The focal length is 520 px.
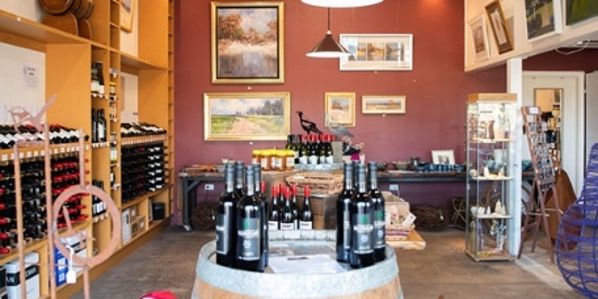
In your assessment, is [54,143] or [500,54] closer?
[54,143]

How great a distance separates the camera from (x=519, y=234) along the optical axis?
594 centimetres

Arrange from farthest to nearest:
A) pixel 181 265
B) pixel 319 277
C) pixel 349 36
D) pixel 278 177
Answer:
pixel 349 36, pixel 181 265, pixel 278 177, pixel 319 277

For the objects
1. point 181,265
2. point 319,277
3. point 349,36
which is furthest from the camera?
point 349,36

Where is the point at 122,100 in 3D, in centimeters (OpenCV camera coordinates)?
(-233, -65, 694)

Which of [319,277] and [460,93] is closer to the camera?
[319,277]

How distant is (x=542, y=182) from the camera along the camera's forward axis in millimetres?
5787

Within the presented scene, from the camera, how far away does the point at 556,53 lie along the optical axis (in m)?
7.76

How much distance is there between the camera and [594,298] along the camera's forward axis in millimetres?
4239

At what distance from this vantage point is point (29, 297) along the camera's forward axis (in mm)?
4009

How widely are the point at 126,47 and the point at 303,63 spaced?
2.52 meters

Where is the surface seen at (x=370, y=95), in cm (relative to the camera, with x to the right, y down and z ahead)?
(108, -82, 786)

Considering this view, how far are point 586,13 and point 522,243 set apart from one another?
2.67m

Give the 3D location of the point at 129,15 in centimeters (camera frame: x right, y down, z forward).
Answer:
(-225, -179, 692)

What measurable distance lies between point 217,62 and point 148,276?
3.59 m

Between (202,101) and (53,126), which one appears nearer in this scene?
(53,126)

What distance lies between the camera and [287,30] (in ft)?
25.5

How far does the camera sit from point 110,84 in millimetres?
5592

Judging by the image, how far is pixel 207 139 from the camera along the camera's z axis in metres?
7.85

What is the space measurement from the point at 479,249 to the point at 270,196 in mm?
2989

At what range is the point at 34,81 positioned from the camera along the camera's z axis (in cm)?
479

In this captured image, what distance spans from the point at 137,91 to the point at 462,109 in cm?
483

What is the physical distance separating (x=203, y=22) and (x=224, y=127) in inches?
63.3
